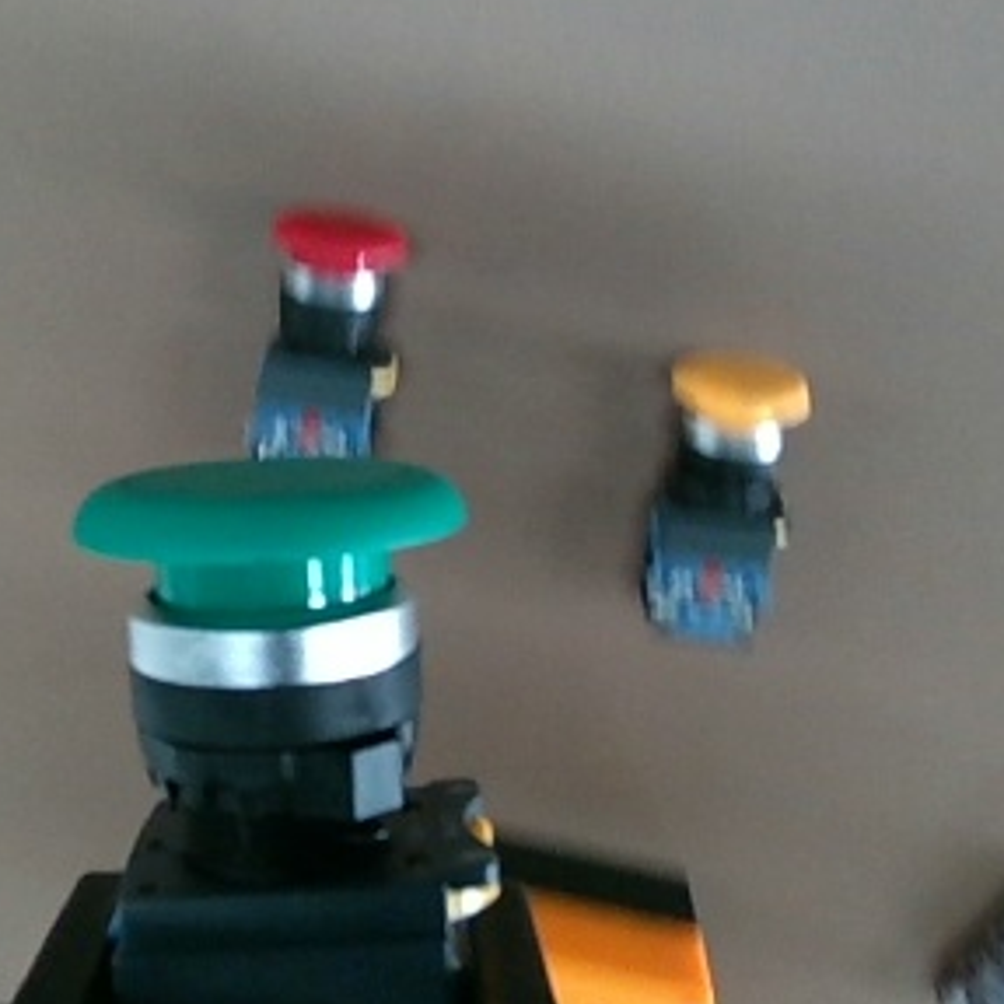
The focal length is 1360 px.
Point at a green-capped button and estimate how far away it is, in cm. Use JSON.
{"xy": [246, 540], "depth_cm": 13.2}
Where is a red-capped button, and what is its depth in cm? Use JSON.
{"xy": [341, 243], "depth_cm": 37.4}
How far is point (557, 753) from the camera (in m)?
0.45
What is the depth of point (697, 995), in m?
0.41
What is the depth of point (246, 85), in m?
0.38
